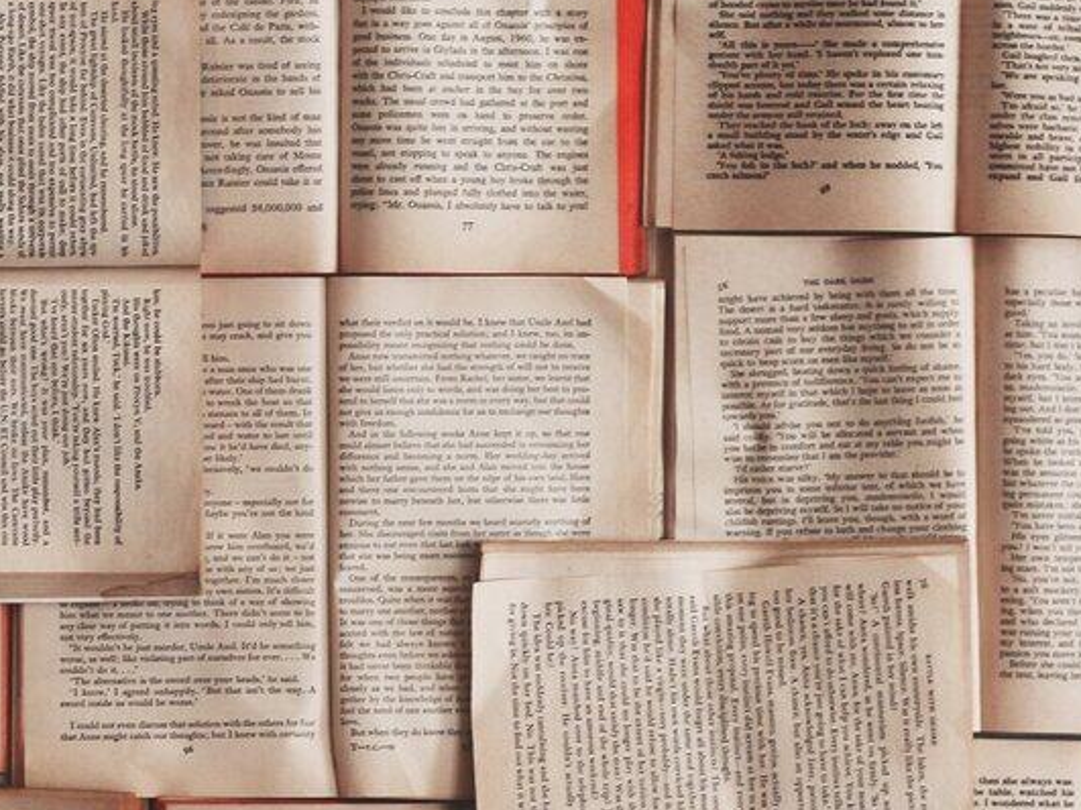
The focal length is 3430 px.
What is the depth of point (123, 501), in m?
1.16
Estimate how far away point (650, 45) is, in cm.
117.2
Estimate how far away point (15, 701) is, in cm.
117.7
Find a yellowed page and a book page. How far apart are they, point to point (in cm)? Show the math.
Yellowed page: at (467, 479), depth ≈ 117.3 cm
Book page: at (247, 609), depth ≈ 117.3 cm
Difference in the image plane ≈ 8.7 cm
Depth difference = 117.3 − 117.3 = 0.0 cm
Distance = √(difference in the image plane² + depth difference²) = √(8.7² + 0.0²) = 8.7 cm
